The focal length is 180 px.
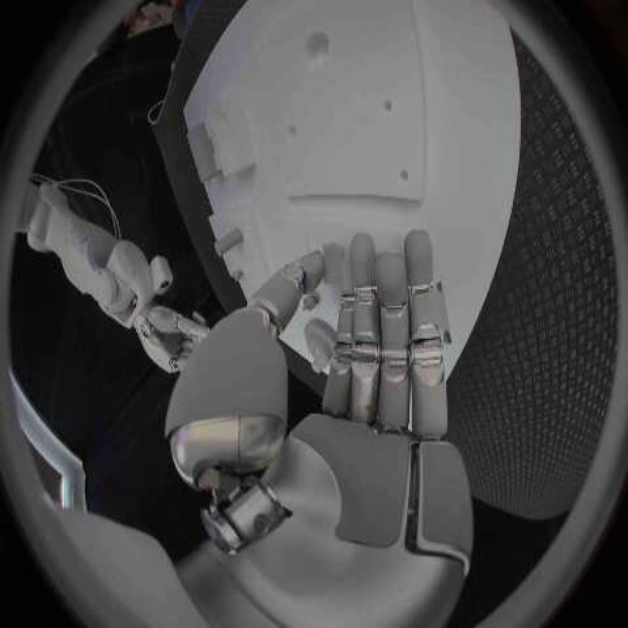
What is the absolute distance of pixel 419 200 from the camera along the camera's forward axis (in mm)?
88

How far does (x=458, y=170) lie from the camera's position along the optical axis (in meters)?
0.065

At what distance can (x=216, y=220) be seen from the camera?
255 mm

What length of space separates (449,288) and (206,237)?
1.610 ft

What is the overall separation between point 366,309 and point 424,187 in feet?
0.228

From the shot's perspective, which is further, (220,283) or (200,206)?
(220,283)

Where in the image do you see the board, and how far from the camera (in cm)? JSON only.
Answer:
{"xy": [393, 131], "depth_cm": 7.1}

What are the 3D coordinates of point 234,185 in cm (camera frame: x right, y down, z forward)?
(-10.5, -13.5, 19.2)

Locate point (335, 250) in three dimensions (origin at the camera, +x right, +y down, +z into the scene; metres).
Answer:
(0.014, -0.039, 0.131)

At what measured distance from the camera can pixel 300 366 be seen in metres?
0.391

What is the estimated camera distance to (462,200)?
71 millimetres

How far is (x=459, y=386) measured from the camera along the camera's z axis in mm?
135

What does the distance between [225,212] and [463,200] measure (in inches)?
10.94

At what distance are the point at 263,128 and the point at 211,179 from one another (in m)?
0.165

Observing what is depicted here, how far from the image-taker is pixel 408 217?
0.098m

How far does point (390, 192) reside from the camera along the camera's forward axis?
90 mm

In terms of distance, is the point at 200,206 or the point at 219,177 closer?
the point at 219,177
